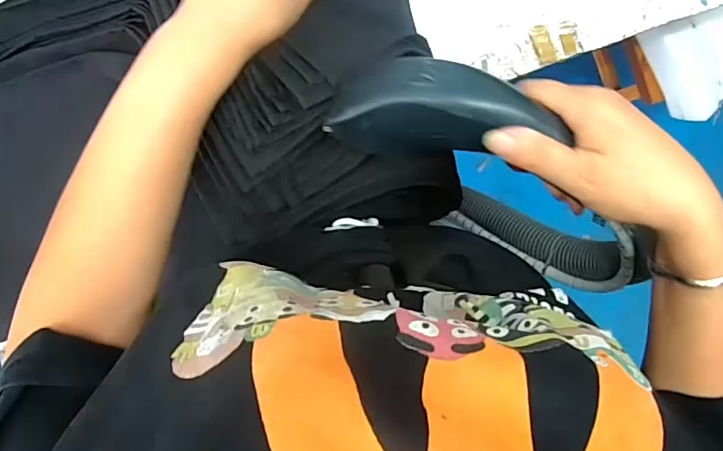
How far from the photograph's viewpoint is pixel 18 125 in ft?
1.151

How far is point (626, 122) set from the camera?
267mm

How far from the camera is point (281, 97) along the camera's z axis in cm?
33.7

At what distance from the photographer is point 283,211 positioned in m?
0.355

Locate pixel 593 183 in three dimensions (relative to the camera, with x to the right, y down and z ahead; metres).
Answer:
(0.125, -0.025, 0.266)

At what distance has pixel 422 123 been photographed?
0.298m

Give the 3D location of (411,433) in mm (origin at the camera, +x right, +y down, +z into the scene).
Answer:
(16, 64, 154)

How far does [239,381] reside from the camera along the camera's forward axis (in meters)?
0.167

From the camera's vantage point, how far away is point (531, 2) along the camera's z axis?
399 millimetres

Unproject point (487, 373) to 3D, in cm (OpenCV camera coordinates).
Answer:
(4.4, 5.0, 17.3)

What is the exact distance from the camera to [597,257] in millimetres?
412

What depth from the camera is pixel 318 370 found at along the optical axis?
0.537 feet
